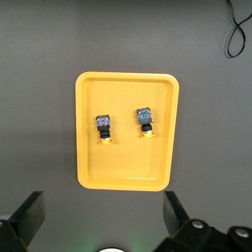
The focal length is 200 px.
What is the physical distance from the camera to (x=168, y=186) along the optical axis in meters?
0.629

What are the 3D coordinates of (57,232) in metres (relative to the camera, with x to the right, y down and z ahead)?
(-0.234, 0.362, 0.668)

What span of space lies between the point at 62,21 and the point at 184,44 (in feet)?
1.034

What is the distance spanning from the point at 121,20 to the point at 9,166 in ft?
1.743

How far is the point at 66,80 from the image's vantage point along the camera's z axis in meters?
0.542

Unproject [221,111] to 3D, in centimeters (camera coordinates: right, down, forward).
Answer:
(26.2, -4.0, 57.3)

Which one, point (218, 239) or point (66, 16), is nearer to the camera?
point (218, 239)

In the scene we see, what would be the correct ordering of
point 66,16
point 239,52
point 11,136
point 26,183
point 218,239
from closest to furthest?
point 218,239 → point 66,16 → point 239,52 → point 11,136 → point 26,183

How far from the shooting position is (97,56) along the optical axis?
1.731 ft

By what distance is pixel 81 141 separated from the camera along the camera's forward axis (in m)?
0.565

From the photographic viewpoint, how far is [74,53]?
0.525 meters

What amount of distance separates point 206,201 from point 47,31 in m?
0.674

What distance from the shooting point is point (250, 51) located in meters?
0.535

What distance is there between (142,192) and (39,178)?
1.061 ft

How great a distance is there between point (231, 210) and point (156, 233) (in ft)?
0.819

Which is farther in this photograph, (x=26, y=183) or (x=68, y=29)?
(x=26, y=183)

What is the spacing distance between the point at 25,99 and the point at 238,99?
0.586 meters

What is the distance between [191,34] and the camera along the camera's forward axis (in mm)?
521

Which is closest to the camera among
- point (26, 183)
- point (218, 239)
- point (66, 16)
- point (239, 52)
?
point (218, 239)

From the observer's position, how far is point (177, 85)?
524mm

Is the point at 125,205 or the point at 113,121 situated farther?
the point at 125,205

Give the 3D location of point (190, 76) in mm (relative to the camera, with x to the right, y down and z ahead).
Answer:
(169, -131, 547)

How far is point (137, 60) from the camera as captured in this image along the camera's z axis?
533mm
